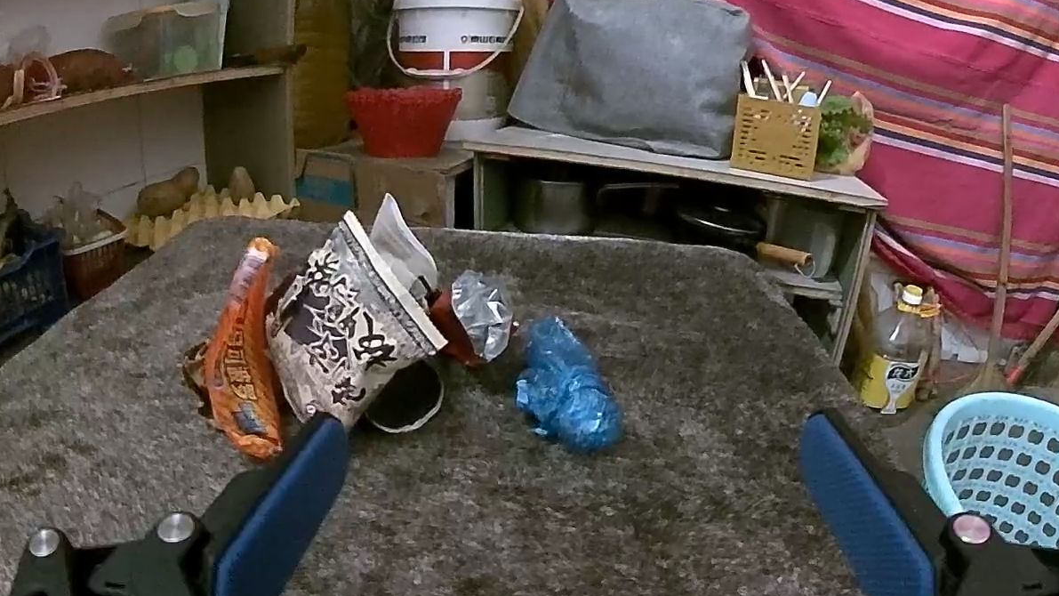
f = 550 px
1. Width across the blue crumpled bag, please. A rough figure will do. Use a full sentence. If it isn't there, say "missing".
The estimated width of the blue crumpled bag is 2 inches.
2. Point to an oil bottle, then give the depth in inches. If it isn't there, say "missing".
column 893, row 354, 42 inches
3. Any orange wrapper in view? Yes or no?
Yes.
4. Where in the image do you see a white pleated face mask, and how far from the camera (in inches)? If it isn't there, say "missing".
missing
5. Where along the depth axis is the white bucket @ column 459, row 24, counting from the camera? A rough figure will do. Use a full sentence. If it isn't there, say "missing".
The white bucket @ column 459, row 24 is at a depth of 43 inches.
